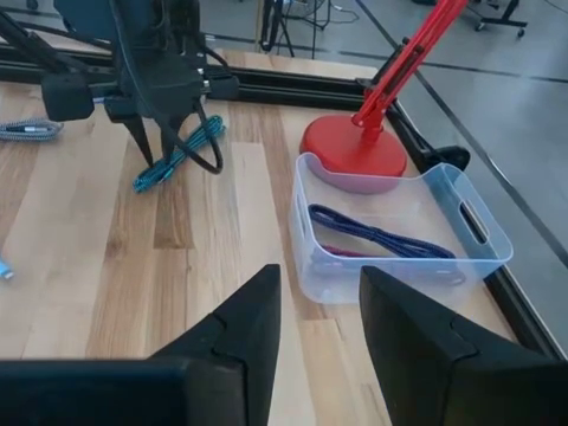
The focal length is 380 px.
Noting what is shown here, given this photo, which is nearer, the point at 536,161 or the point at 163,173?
the point at 163,173

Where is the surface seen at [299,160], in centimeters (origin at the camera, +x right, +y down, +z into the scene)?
(1.6, -5.3, 38.4)

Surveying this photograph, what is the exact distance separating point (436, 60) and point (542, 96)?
921mm

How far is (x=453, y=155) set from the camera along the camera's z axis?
541 millimetres

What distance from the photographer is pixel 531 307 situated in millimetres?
385

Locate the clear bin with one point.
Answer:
(473, 225)

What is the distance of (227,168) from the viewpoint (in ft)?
1.547

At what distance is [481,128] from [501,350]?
2921 millimetres

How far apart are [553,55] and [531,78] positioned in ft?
3.103

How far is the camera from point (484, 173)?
2231 mm

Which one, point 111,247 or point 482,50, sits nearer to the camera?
point 111,247

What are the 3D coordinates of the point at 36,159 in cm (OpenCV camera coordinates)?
(-27.3, -5.9, 42.0)

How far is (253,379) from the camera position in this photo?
0.066 m

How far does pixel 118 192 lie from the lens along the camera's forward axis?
41.1 centimetres

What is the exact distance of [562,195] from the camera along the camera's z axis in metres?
2.211

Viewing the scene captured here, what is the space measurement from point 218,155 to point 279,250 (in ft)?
0.492

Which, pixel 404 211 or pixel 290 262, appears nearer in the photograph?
pixel 290 262

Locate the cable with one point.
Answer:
(159, 174)

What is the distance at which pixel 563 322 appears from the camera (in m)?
1.560
